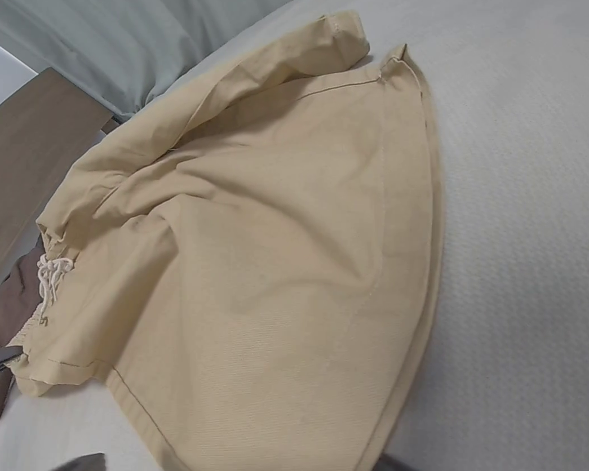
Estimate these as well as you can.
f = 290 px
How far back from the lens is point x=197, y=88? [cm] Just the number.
18.5
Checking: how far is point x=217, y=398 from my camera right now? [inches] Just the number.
3.5
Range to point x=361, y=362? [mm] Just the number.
81
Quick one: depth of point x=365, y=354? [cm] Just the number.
8.2
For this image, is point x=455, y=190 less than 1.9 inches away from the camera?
no
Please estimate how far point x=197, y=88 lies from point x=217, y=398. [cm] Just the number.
18.7
